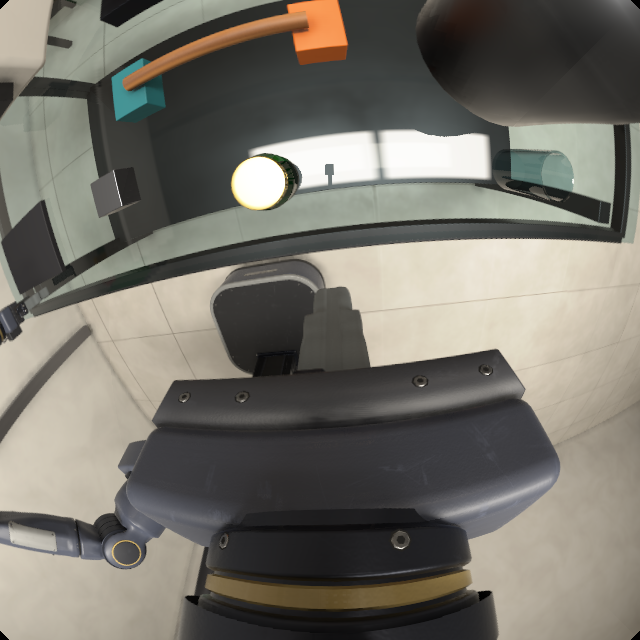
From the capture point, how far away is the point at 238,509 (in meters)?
0.044

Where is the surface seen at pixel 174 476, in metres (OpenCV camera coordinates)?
(-0.035, 0.038, 0.051)

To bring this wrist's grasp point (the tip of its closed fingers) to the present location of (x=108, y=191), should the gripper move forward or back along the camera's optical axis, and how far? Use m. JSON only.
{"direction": "forward", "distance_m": 0.113}

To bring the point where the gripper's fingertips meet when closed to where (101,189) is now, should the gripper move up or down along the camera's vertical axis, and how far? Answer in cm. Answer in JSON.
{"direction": "up", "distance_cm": 18.4}

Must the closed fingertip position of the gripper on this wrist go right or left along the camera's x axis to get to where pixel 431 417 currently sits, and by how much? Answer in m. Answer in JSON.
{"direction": "right", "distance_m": 0.019}

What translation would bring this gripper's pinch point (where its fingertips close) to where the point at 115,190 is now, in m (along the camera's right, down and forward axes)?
(-0.304, -0.176, 0.114)

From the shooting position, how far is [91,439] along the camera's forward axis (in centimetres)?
128.1

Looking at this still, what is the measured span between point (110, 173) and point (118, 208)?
0.185ft

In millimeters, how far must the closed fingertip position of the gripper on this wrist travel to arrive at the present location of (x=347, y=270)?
1075

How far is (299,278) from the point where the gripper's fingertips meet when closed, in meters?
0.824

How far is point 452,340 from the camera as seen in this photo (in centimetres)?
139.5

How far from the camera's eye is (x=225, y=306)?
104.1 centimetres

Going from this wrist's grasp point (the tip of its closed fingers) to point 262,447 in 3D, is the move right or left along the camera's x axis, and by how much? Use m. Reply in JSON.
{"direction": "left", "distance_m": 0.022}

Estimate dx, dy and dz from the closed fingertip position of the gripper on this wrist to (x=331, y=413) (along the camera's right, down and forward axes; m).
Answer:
(-0.005, 0.034, -0.099)

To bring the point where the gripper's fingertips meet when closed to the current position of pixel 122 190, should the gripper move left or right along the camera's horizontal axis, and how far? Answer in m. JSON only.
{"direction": "left", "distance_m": 0.297}

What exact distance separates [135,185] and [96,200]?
0.224ft

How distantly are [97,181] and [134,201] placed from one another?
74mm

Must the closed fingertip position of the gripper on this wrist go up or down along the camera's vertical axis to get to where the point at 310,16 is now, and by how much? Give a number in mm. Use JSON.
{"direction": "up", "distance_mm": 340}

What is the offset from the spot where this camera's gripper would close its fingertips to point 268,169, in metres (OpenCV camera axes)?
(-0.061, -0.142, 0.078)

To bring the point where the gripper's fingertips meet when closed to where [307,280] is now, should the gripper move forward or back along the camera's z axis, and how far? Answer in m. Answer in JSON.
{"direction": "forward", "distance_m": 0.813}
